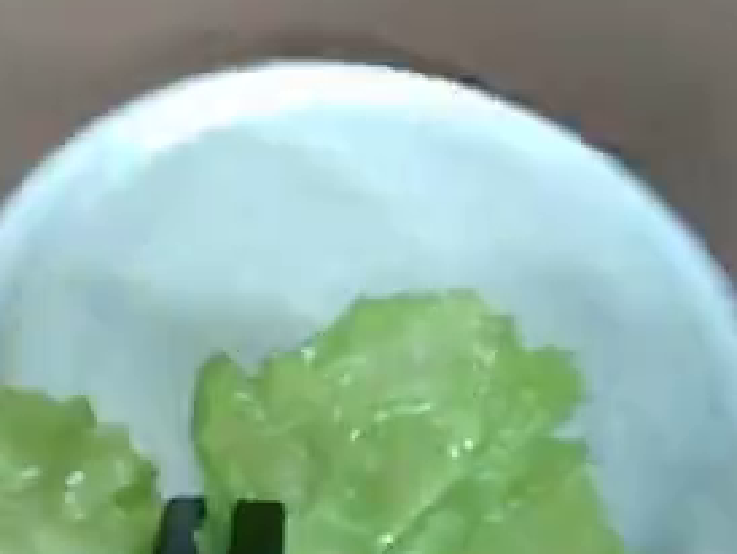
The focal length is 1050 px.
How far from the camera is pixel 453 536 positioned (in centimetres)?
17.7

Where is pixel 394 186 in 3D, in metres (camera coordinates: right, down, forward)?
(0.005, -0.020, 0.227)

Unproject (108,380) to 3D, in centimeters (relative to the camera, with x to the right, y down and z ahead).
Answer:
(-6.4, 2.5, 25.5)

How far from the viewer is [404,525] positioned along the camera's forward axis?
6.80 inches

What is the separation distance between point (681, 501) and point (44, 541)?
14.6cm

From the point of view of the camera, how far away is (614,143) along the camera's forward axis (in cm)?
22.8

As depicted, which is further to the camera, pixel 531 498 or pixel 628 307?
pixel 628 307

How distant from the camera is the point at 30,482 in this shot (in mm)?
162

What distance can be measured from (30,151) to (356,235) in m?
0.081

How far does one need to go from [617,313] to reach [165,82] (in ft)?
0.368

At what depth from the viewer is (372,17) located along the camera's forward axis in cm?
22.3

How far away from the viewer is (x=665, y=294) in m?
0.223

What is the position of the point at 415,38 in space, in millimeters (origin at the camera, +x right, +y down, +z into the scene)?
(10, -51, 224)

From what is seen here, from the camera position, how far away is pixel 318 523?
168 mm

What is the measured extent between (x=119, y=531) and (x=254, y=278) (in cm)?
8.7

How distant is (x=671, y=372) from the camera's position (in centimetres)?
23.2

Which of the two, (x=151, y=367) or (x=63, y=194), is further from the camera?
(x=151, y=367)

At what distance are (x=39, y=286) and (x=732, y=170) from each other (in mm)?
158

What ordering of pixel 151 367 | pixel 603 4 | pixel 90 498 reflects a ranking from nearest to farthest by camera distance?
1. pixel 90 498
2. pixel 603 4
3. pixel 151 367

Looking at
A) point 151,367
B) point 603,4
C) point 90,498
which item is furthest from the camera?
point 151,367

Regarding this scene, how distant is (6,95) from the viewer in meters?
0.239

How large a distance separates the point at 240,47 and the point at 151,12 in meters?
0.022
